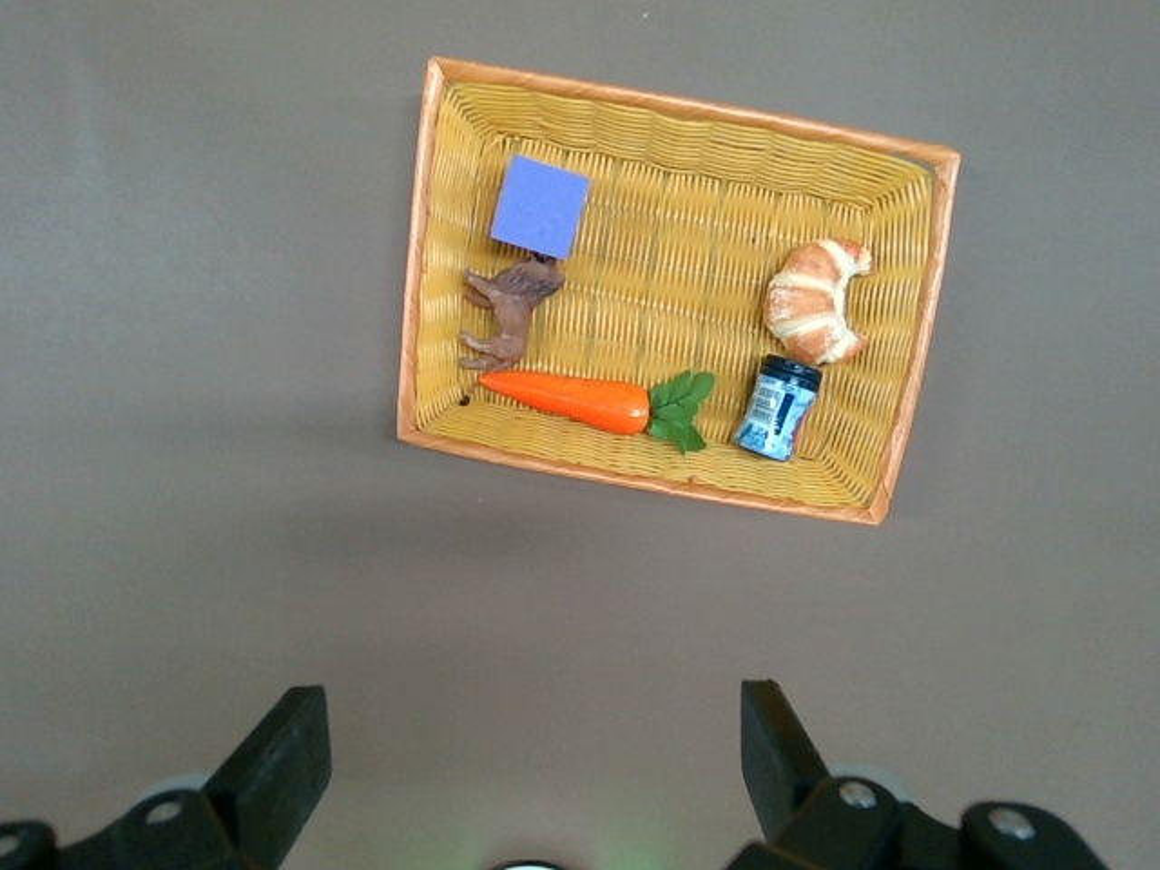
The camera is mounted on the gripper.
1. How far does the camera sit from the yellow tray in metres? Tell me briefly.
The camera depth at the yellow tray is 0.554 metres.
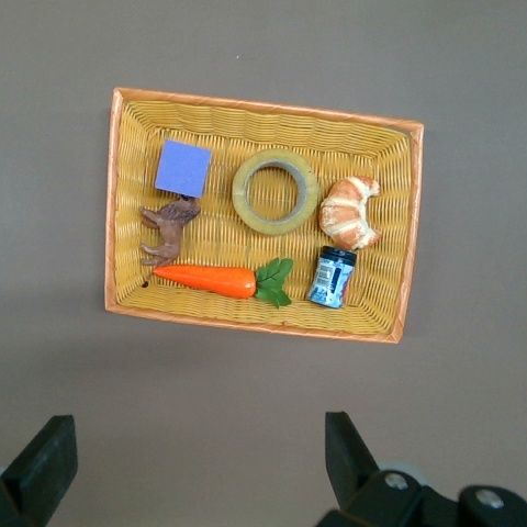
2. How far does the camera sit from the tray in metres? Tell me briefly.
The camera depth at the tray is 0.519 metres.
